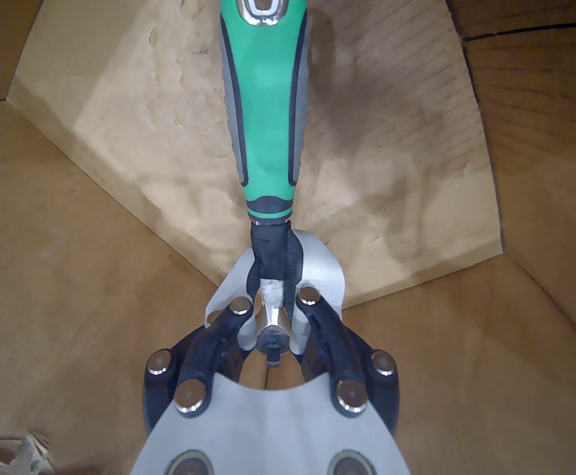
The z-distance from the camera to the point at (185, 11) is 94 millimeters.
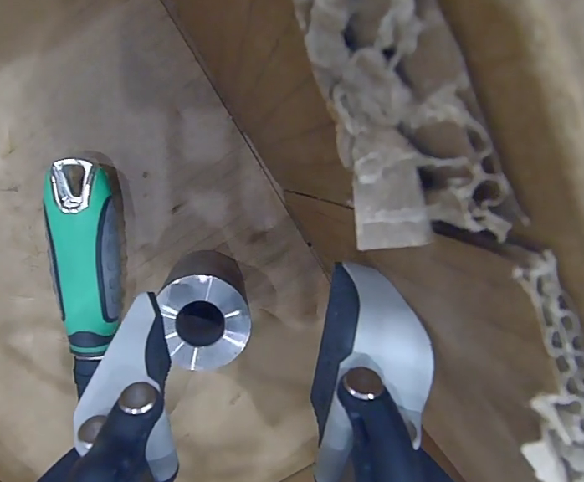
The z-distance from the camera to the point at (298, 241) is 202 millimeters.
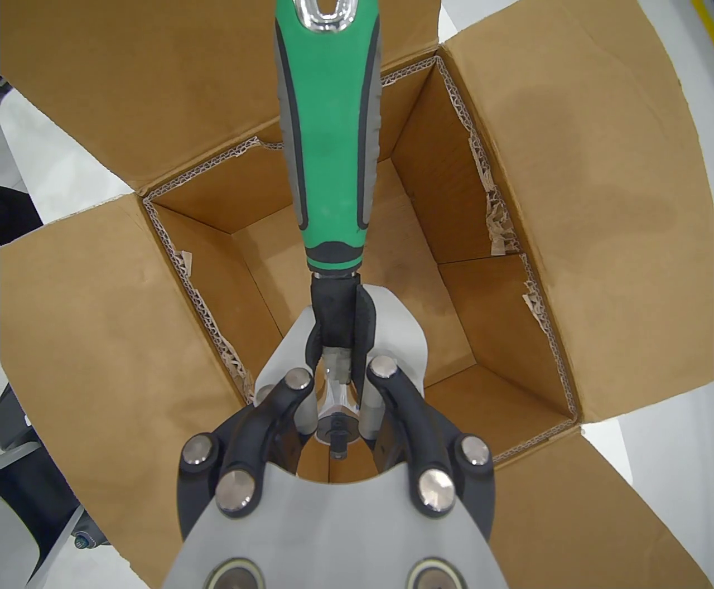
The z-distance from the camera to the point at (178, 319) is 183 millimeters.
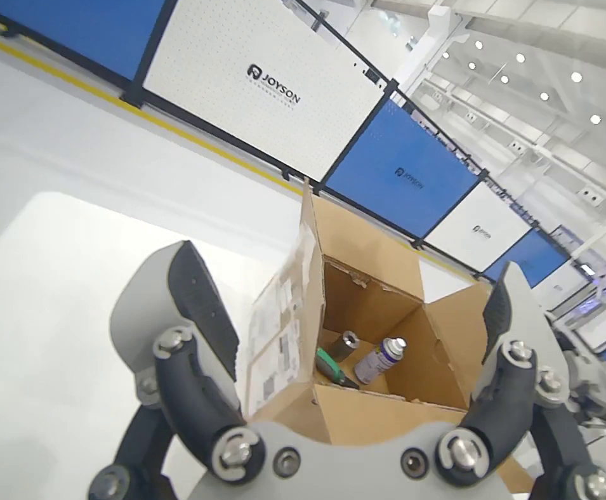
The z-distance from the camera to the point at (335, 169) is 2752 millimeters.
